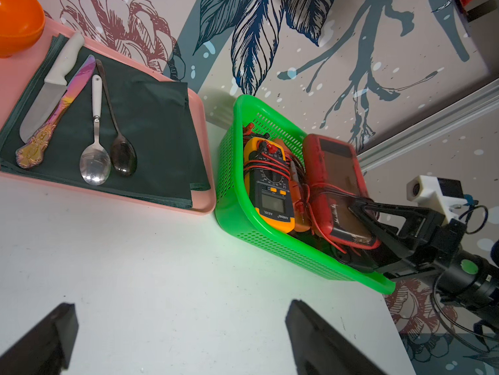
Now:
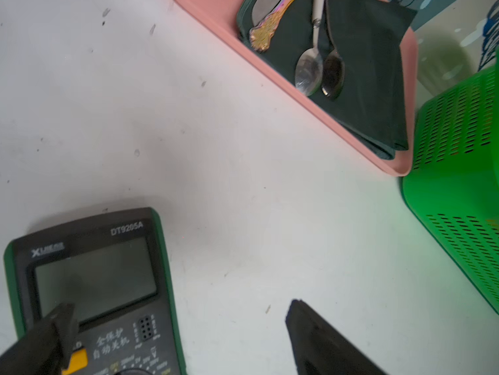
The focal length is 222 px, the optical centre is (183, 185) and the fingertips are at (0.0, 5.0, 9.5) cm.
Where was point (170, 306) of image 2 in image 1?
out of view
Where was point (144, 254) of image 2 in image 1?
out of view
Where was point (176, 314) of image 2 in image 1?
out of view
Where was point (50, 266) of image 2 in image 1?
out of view
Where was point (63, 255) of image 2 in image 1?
out of view
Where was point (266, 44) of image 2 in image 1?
[39, 157]
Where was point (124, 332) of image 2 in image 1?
out of view
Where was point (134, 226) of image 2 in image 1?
out of view
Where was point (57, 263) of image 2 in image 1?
out of view
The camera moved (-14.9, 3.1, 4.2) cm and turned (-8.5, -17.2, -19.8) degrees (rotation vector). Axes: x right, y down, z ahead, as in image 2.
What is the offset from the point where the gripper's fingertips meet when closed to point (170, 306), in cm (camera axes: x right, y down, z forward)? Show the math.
Same point in image 1: out of view, so can't triangulate
Estimated depth ~ 14.0 cm
Right of the camera ~ -0.8 cm
Down from the camera ~ 7.1 cm
Offset = (right, down, depth) - fingertips = (-0.8, 7.1, 14.0) - (0.0, 5.0, 9.5) = (-0.8, 2.1, 4.5) cm
If I closed now, would that point be between the fingertips? no
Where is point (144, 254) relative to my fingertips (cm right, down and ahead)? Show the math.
Same point in image 1: out of view, so can't triangulate
Estimated depth ~ 13.9 cm
Right of the camera ~ -2.4 cm
Down from the camera ~ 4.1 cm
Offset = (right, down, depth) - fingertips = (-2.4, 4.1, 13.9) - (0.0, 5.0, 9.5) = (-2.4, -0.9, 4.4) cm
If I closed now, would that point be between the fingertips? no
